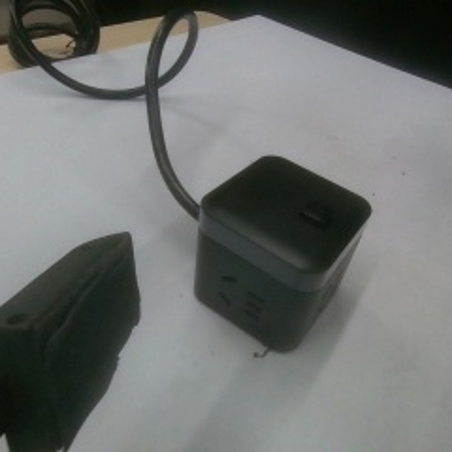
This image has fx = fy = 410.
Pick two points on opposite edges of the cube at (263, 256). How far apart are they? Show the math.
Real span ≈ 7.9 cm
Opposite edges: (231, 321), (307, 170)
Span in the image = √((307 - 231)² + (321 - 170)²) = 169 px
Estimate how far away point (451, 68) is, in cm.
56.5
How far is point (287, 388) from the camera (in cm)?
17.4
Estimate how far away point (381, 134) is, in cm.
36.8
